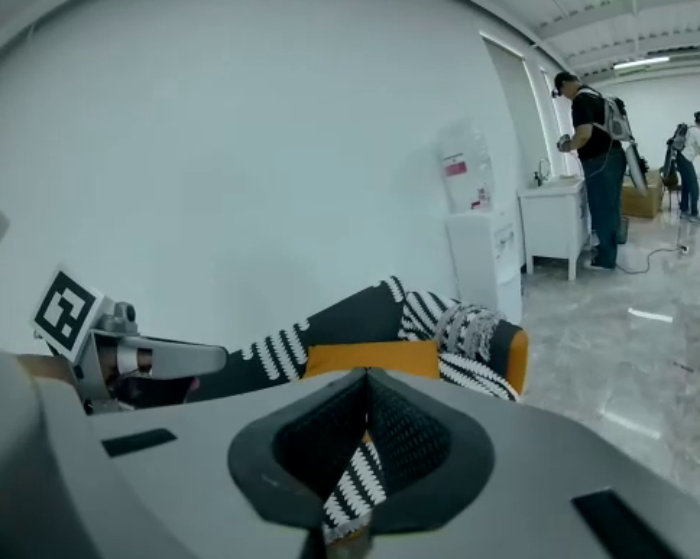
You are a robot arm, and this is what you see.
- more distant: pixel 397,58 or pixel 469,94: pixel 469,94
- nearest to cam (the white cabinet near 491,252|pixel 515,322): the white cabinet near 491,252
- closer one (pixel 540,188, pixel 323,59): pixel 323,59
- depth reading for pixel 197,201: 74.6 cm
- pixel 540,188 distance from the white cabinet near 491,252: 113.5 cm
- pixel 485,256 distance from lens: 104.4 cm
